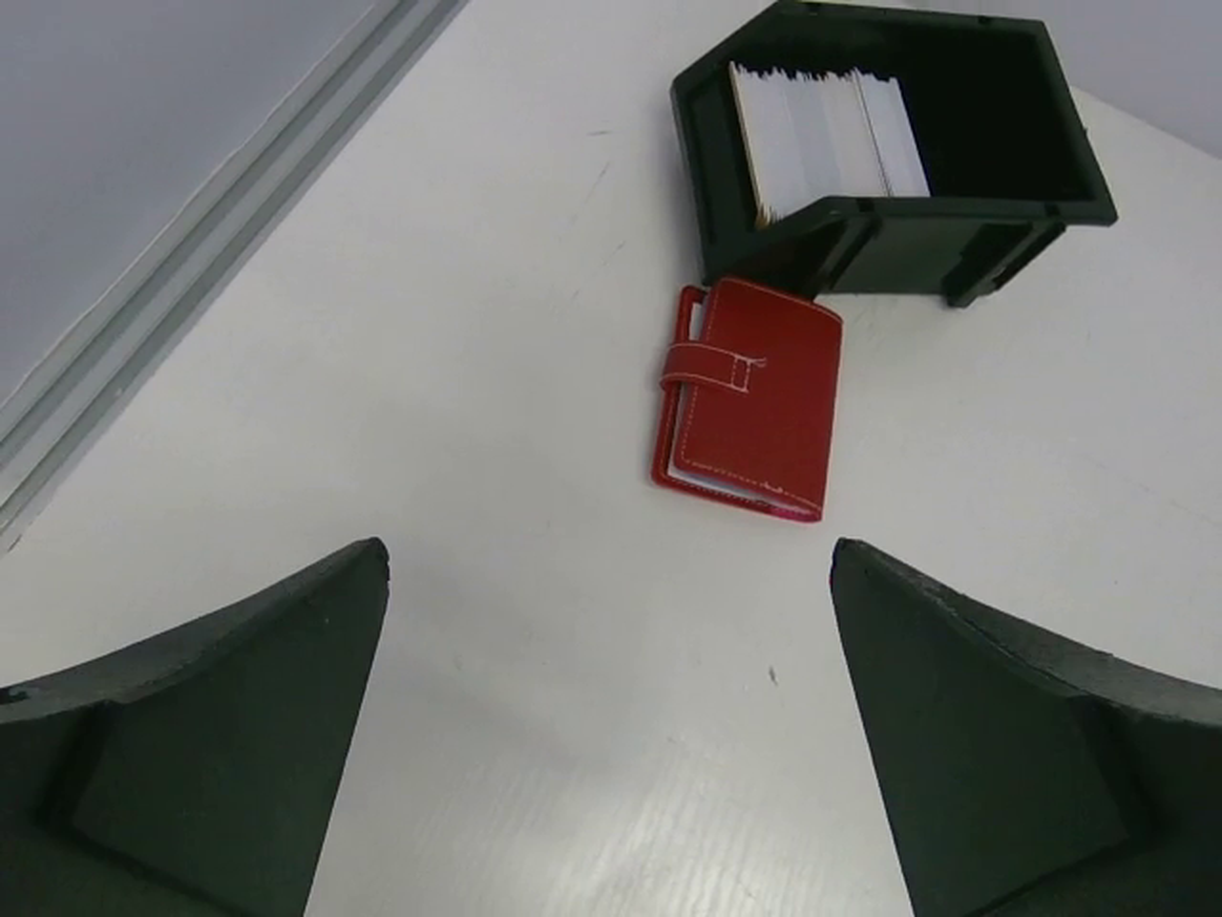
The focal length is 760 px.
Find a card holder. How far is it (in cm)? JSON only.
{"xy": [749, 400], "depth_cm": 33.3}
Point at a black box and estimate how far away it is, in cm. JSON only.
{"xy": [898, 237], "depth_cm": 32.6}
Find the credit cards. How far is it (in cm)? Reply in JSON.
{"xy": [825, 140], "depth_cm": 34.3}
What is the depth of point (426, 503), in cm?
32.1
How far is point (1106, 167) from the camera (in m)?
0.451
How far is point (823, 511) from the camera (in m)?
0.343
